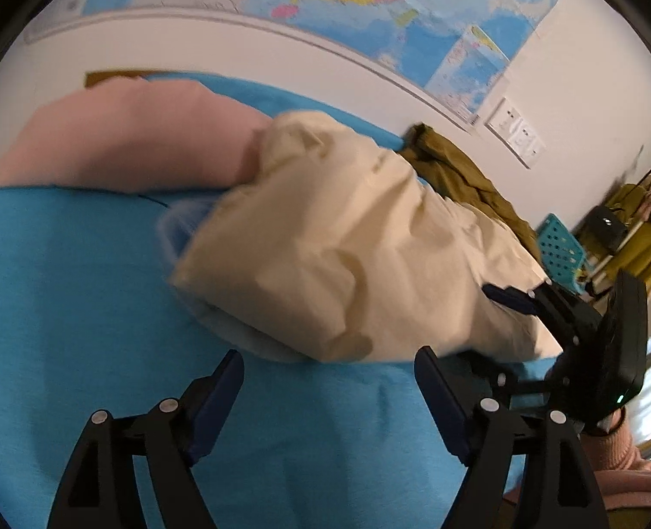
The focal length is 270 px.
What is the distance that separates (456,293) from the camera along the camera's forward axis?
0.537 ft

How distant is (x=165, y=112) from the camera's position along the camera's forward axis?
5.88 inches

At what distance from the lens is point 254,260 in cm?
12.4

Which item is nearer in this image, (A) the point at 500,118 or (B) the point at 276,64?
(B) the point at 276,64

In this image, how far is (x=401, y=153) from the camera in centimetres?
46.6

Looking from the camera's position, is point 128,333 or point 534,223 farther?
point 534,223

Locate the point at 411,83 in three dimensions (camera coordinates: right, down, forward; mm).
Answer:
(151, -326, 380)

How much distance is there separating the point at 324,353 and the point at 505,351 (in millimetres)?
157

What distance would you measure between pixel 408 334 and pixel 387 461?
80mm

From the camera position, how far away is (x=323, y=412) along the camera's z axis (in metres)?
0.130

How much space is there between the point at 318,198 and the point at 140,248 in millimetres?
118

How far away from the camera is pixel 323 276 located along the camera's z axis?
13.3cm

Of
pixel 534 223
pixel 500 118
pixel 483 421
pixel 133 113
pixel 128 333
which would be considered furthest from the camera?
pixel 534 223

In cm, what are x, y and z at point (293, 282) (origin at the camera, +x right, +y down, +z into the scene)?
(-1.5, 0.9, 12.7)

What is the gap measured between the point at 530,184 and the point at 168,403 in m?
0.914

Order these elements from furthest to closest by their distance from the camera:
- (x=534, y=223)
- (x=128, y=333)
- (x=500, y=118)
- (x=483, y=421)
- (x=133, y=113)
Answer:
(x=534, y=223)
(x=500, y=118)
(x=133, y=113)
(x=128, y=333)
(x=483, y=421)

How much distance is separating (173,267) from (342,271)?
103 mm

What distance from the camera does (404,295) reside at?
14.5cm

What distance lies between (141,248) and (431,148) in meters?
0.467

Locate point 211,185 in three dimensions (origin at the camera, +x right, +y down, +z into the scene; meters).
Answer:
(-0.092, -0.065, 0.196)

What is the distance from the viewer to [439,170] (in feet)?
1.422

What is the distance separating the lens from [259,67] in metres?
0.321

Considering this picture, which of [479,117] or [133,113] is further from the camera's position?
[479,117]
